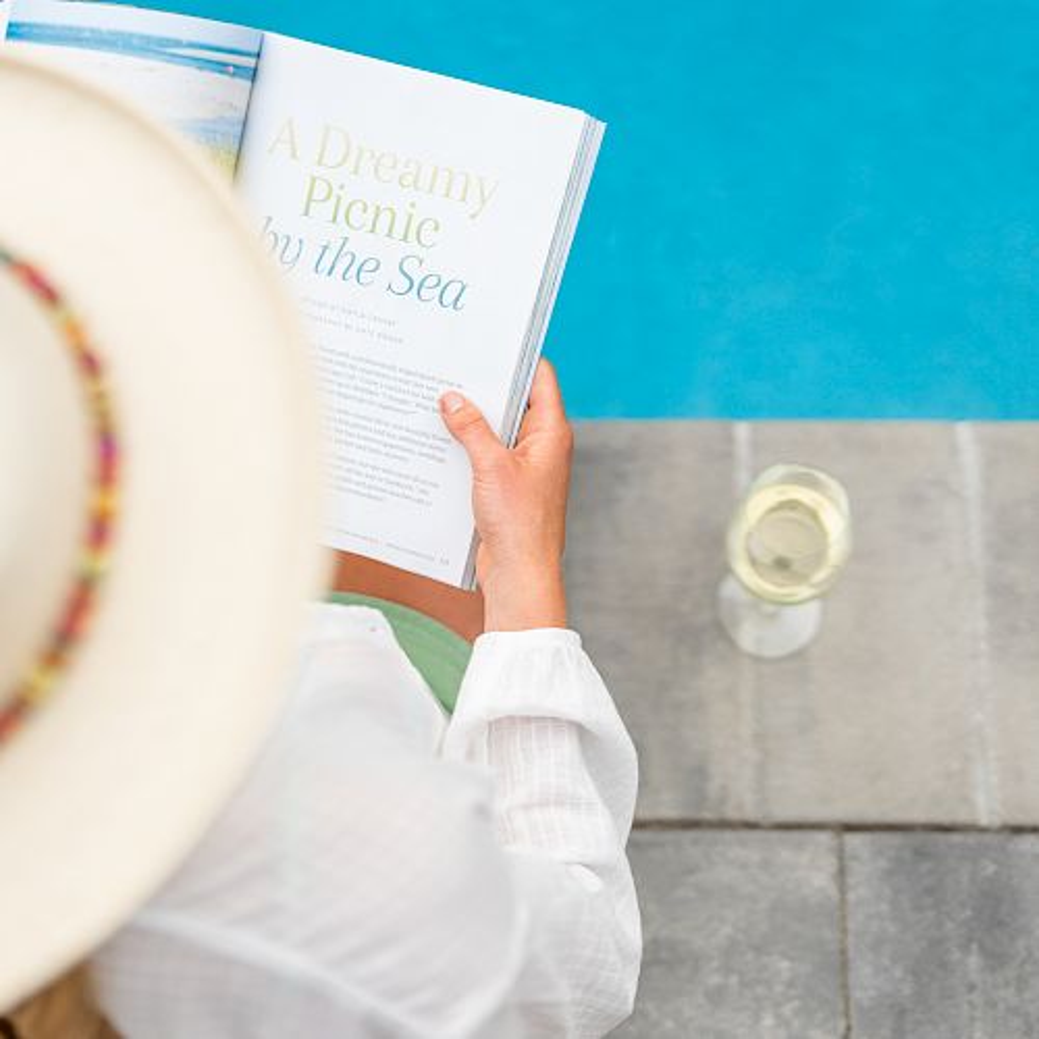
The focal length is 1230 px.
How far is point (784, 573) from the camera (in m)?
1.24
